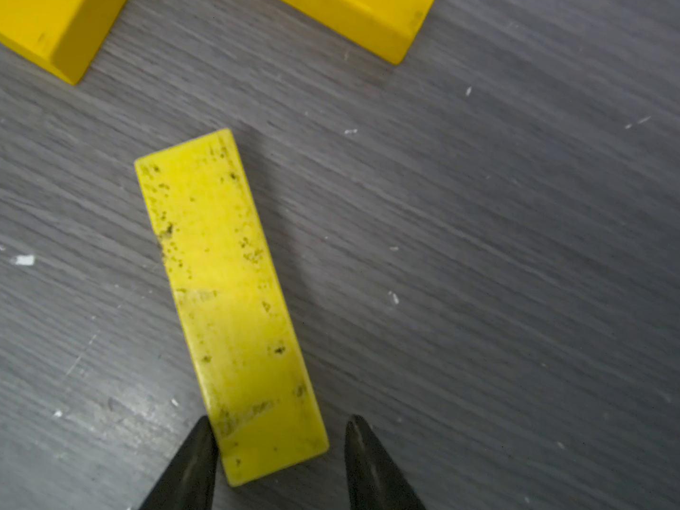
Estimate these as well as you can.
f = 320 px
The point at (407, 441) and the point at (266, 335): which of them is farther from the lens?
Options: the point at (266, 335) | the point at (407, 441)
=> the point at (407, 441)
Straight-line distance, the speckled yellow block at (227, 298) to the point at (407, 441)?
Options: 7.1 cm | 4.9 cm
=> 7.1 cm
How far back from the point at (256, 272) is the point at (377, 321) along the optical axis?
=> 2.0 cm
